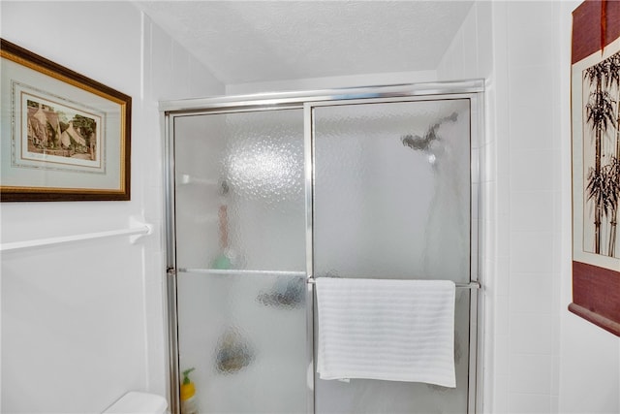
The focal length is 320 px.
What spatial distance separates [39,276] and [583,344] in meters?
1.68

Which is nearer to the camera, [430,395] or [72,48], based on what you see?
[72,48]

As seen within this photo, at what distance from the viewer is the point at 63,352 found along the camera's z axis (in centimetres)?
101

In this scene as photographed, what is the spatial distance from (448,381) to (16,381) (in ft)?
4.52

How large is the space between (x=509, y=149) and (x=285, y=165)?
2.73 ft

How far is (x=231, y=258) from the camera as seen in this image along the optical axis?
55.1 inches

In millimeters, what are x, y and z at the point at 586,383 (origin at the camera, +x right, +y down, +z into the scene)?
(862, 550, 992)

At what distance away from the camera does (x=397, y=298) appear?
121 centimetres

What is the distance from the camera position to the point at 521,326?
44.4 inches

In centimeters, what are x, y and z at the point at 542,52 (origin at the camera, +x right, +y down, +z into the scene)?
(80, -53, 109)

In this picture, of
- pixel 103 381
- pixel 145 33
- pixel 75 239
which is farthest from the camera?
pixel 145 33

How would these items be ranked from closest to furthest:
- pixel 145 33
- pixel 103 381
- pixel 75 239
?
pixel 75 239 → pixel 103 381 → pixel 145 33

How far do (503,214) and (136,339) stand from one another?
1514 mm

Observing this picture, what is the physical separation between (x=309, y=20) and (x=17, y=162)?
1.20 metres

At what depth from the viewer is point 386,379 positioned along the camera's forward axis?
1257 mm

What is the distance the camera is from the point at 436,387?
1.28 meters

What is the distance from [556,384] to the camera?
113cm

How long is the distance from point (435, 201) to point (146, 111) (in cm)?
126

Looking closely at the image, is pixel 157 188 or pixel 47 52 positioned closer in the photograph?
pixel 47 52

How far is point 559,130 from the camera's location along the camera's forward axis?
42.7 inches

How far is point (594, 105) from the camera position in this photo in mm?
901

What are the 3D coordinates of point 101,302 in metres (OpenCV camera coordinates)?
(-0.76, 0.34, 1.15)
